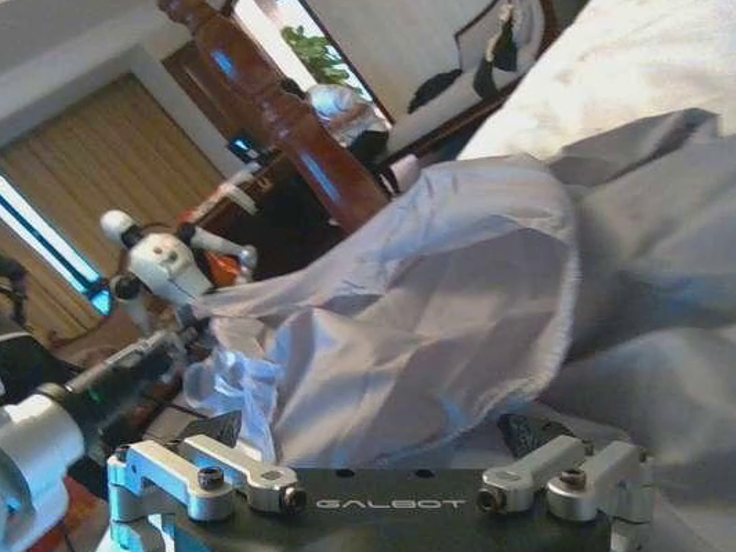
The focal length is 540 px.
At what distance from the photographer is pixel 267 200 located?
3595 mm

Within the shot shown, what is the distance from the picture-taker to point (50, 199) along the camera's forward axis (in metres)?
4.589

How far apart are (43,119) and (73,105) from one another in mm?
392

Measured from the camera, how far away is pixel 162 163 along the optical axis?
5.236m

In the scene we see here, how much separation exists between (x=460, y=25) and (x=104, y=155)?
3.319 m

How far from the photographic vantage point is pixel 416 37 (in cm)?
408.3

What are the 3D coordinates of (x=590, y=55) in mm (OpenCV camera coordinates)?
(303, -300, 758)

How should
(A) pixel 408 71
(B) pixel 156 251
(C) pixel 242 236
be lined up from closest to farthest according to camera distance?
(B) pixel 156 251 → (C) pixel 242 236 → (A) pixel 408 71

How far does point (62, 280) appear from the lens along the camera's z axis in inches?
178.40

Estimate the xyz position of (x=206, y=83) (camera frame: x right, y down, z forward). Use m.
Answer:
(-1.424, -1.694, 4.759)

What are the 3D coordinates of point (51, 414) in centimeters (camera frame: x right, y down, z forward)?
(-25.5, 11.2, 41.9)

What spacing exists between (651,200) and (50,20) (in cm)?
451.9

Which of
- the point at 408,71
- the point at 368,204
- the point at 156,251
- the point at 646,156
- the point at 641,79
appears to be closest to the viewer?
the point at 646,156

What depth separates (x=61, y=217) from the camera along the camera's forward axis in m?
4.613

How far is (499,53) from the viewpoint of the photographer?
10.141 ft

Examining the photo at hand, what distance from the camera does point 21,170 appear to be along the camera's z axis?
177.28 inches

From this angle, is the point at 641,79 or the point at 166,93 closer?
the point at 641,79

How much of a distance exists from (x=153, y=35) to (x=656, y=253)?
17.400 ft

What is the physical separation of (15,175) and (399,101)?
330.0 centimetres

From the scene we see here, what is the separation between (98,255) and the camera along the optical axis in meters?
4.722

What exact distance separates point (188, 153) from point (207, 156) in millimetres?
251

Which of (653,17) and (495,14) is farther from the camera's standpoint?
(495,14)

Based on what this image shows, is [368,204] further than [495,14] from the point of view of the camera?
No
